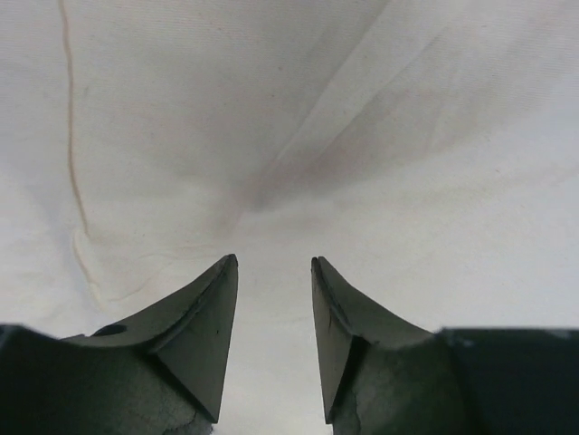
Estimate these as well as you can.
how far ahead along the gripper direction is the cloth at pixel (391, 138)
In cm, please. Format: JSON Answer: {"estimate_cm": 4.0}
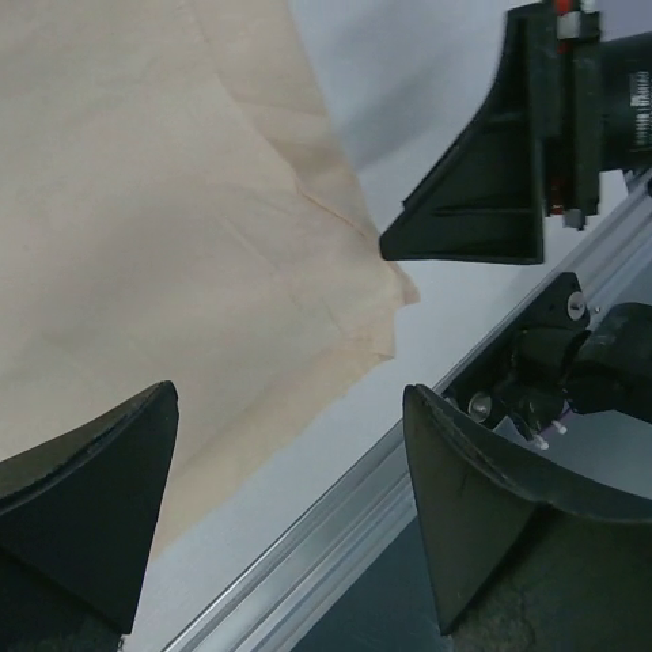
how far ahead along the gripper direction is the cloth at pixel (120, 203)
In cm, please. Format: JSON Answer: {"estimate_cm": 18.4}
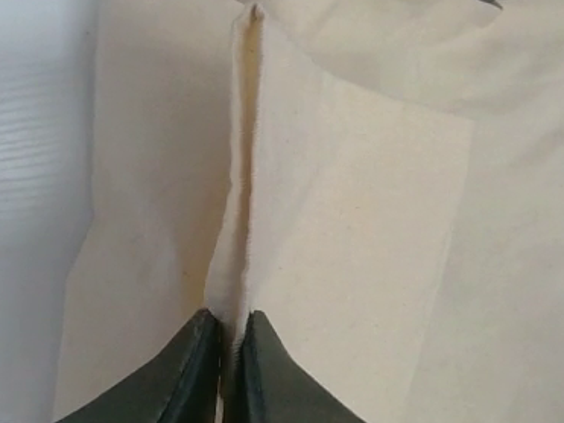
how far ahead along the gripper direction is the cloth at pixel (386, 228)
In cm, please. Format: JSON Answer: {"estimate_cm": 7.6}
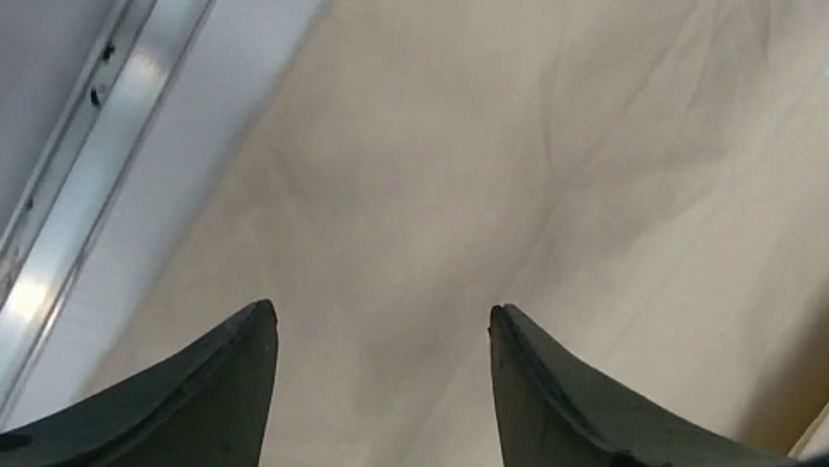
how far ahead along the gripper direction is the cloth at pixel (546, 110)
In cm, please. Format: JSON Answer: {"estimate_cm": 14.4}
